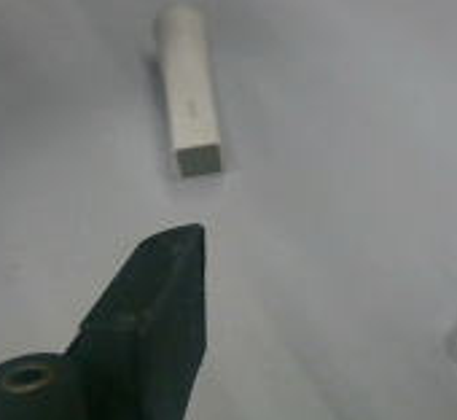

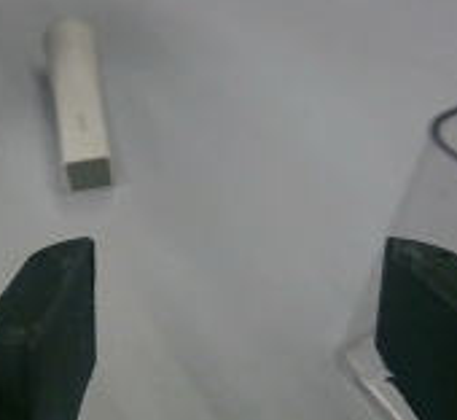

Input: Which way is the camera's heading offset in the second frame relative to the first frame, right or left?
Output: right
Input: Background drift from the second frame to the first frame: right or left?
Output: right
